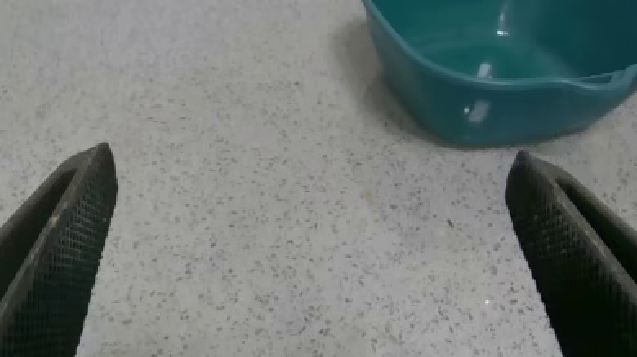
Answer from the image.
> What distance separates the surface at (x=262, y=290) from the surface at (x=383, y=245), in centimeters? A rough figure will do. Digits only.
8
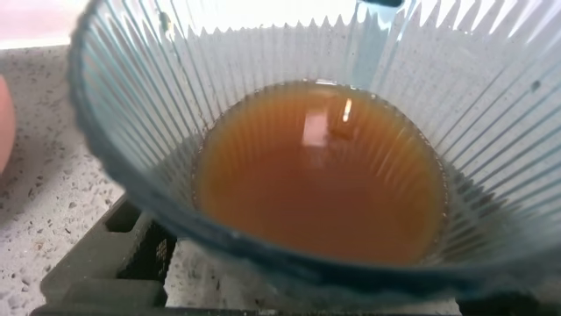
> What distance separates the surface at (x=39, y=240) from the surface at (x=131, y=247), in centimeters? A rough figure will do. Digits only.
10
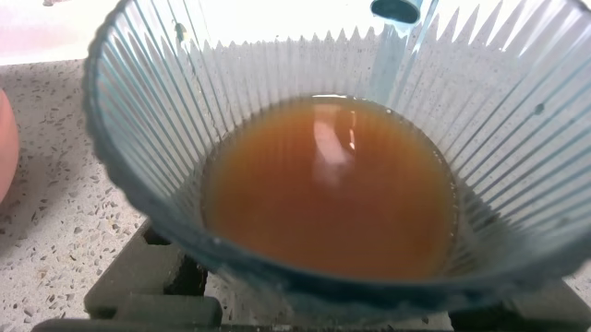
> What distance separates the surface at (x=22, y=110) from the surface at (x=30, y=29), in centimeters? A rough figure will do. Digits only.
6
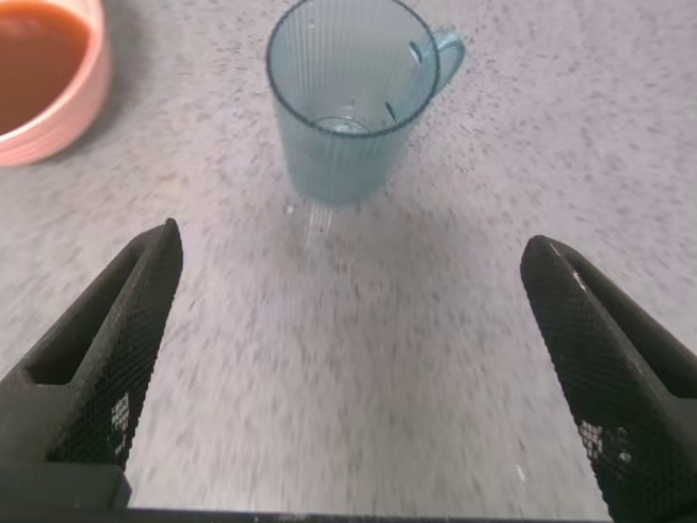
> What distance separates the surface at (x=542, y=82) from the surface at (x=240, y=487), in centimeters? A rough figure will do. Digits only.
34
